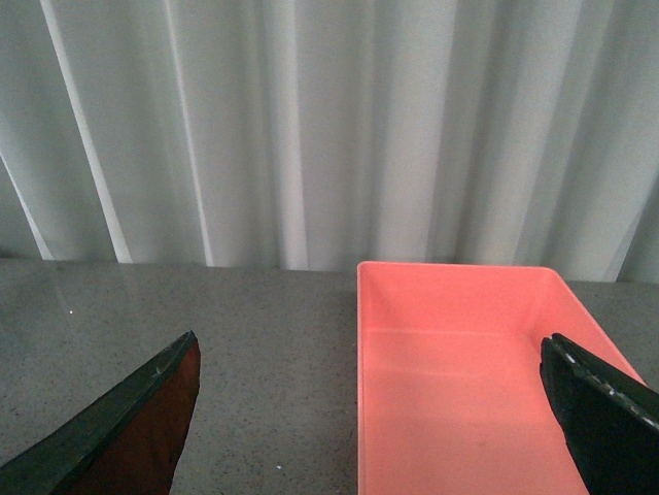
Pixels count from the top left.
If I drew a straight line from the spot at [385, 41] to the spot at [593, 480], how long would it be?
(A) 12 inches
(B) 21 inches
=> (B) 21 inches
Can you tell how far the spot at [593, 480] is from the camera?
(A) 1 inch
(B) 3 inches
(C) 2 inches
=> (B) 3 inches
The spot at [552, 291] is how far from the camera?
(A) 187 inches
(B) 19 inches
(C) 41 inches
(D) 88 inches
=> (B) 19 inches
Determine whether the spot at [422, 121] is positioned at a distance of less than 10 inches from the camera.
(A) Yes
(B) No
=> (B) No
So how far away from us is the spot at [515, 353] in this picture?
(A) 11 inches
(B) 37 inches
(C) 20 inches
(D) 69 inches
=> (C) 20 inches
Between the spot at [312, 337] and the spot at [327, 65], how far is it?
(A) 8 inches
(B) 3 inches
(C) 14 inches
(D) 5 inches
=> (C) 14 inches
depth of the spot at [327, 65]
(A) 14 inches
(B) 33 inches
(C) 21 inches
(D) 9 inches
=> (C) 21 inches
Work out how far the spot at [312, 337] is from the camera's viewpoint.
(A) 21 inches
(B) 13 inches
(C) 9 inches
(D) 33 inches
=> (A) 21 inches
